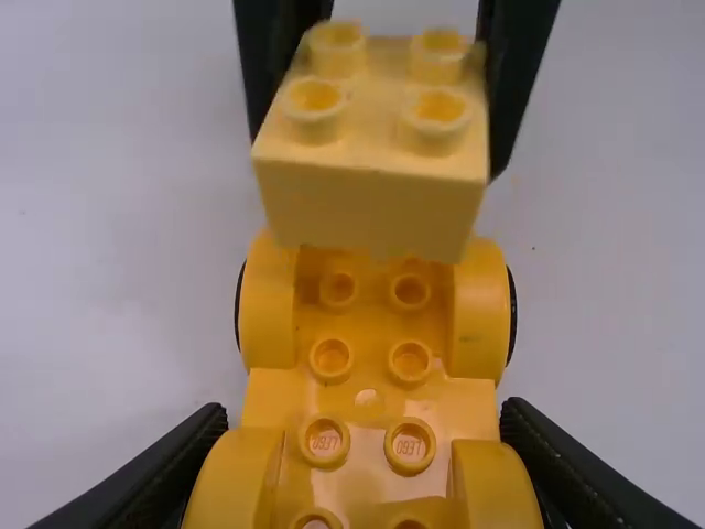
How far off is the spot at pixel <431, 353> from the spot at pixel <597, 320> (cm)?
=> 6.1 cm.
Tell me the distance from the viewpoint to the spot at pixel <597, 320>. Give it in cm.
=> 12.0 cm.
What is the depth value of the spot at pixel <410, 237> (cm)?
=> 6.8 cm.
Can you tell how far the spot at pixel <72, 408> is from the camera (cm)?
=> 10.4 cm.
how far is it the spot at pixel <247, 294> to the spot at pixel <72, 408>
Give it in cm.
=> 5.8 cm.
For this image, determine the depth of the spot at pixel <431, 353>. Give it in cm.
=> 8.8 cm.
Estimate depth: the spot at pixel <665, 349>. Give it in cm.
=> 11.6 cm.
3.9 cm — is the spot at pixel <247, 294> closer than that to the camera?
=> No.
